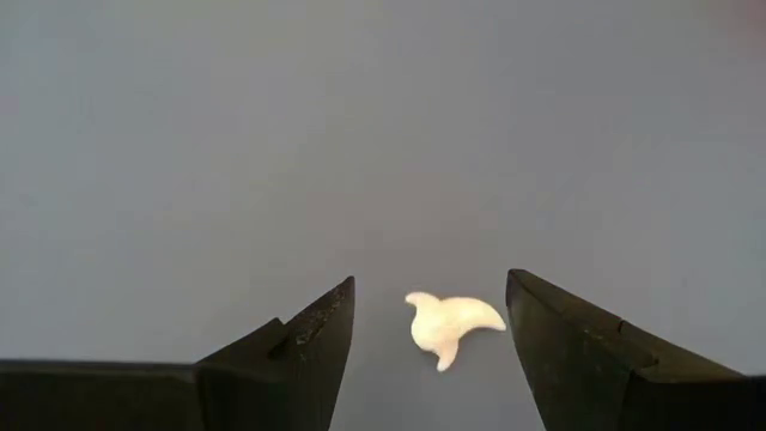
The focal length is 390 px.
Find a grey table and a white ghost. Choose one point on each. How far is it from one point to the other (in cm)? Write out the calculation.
Grey table: pixel (383, 132), depth ≈ 16.8 cm
White ghost: pixel (451, 326), depth ≈ 12.6 cm
Offset across the image ≈ 7.6 cm
Depth offset = 16.8 − 12.6 = 4.2 cm
Distance = √(offset across the image² + depth offset²) = √(7.6² + 4.2²) = 8.7 cm
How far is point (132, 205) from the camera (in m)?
0.155
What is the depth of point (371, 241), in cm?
14.7
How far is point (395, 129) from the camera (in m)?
0.169
